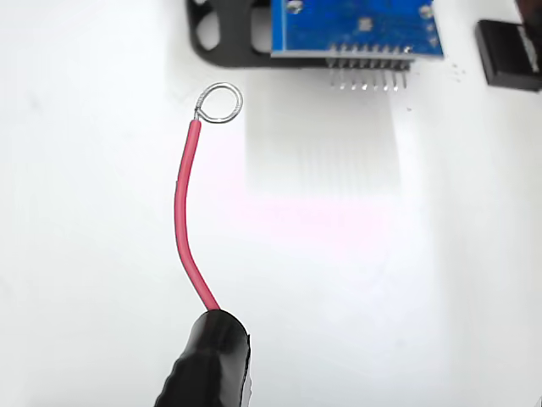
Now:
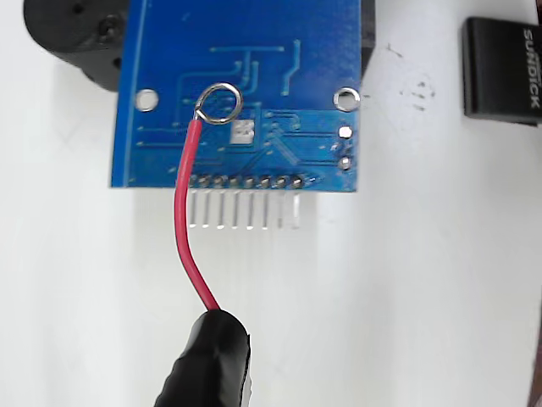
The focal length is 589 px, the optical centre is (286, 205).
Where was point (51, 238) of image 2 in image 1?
[163, 172]
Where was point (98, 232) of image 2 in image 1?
[211, 164]
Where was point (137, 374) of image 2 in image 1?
[247, 283]
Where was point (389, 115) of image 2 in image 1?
[436, 83]
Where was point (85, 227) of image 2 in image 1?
[199, 161]
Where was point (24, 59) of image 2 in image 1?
[138, 47]
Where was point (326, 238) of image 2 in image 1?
[406, 161]
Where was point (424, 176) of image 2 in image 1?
[469, 120]
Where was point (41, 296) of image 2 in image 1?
[148, 221]
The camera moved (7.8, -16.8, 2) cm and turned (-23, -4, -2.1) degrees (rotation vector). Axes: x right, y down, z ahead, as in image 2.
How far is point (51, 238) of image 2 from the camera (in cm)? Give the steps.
Match in image 1: (163, 172)
Lens distortion: too large to triangulate
Estimated depth ≈ 28.2 cm
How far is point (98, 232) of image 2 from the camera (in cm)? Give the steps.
Match in image 1: (211, 164)
Lens distortion: too large to triangulate
Estimated depth ≈ 28.1 cm
